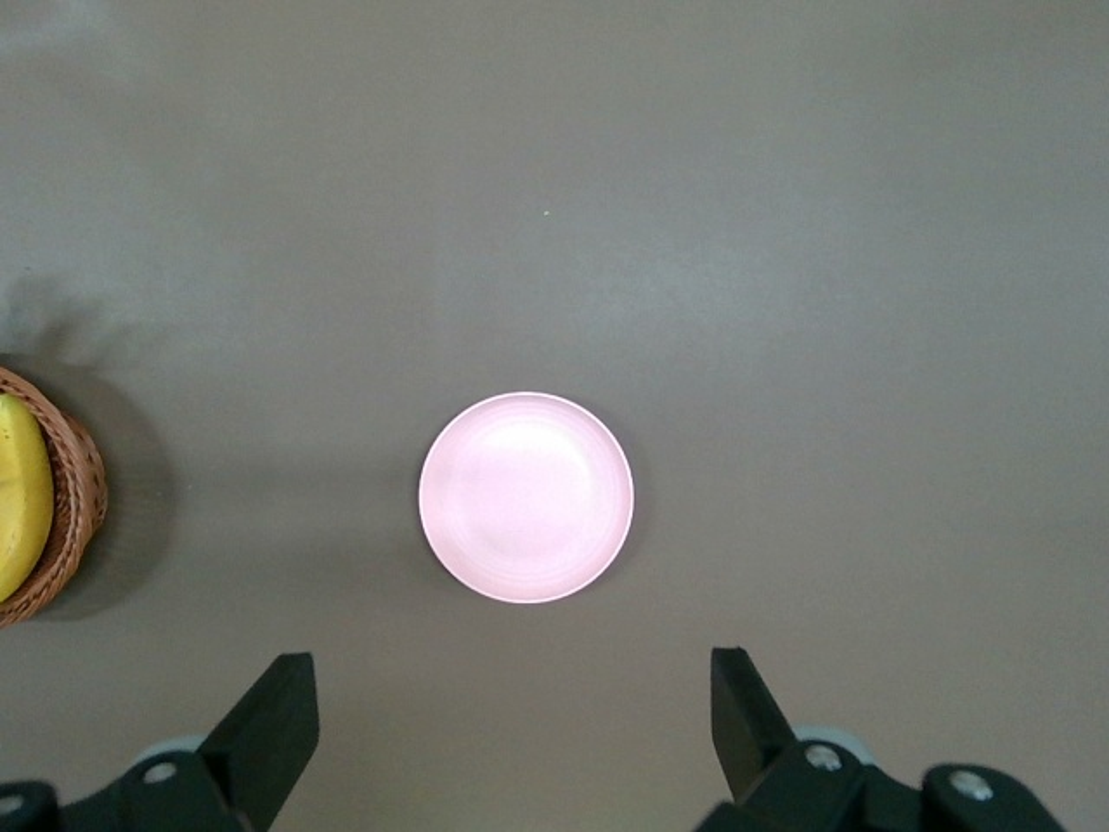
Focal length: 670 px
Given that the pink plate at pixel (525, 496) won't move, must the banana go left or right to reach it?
right
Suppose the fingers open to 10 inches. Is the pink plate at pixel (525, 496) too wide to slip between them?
no
